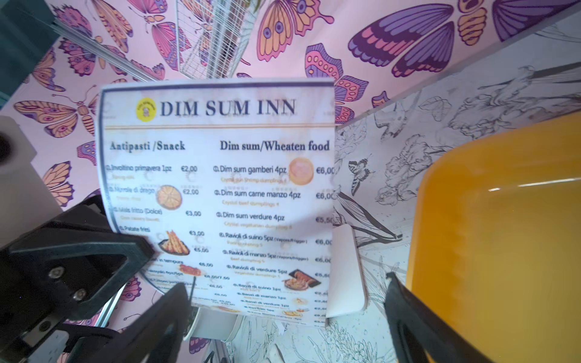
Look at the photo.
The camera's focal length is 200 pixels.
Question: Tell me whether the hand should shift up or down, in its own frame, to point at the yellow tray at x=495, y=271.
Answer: down

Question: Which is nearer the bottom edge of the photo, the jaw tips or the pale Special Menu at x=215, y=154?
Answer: The jaw tips.

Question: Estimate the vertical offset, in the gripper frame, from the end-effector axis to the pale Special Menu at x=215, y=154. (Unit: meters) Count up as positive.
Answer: 0.050

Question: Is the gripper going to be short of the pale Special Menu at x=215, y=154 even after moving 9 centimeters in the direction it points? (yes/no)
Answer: No.

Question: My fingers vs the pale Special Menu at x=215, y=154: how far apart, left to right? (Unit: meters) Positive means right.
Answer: -0.038

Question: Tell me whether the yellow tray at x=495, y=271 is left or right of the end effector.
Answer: right

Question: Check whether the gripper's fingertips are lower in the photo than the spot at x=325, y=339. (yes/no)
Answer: No.

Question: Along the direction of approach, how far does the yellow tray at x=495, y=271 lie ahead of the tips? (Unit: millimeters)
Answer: 88

